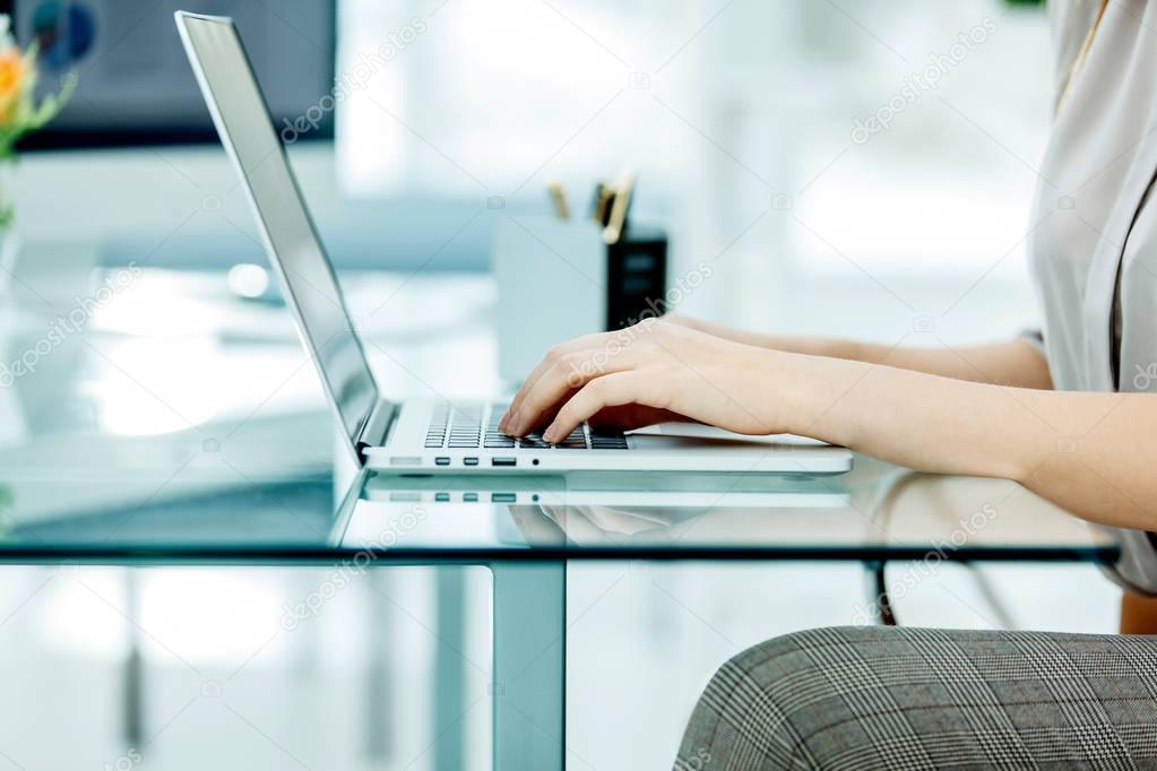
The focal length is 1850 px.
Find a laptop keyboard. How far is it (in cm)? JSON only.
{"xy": [491, 439], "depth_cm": 90.0}
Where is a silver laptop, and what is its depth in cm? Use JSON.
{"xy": [352, 367], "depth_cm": 95.9}
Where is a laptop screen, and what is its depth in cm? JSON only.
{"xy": [282, 215], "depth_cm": 93.9}
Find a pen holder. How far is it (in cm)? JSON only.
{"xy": [570, 285], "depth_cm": 111.0}
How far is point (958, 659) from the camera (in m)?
0.773
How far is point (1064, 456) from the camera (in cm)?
84.4
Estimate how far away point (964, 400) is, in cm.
85.4
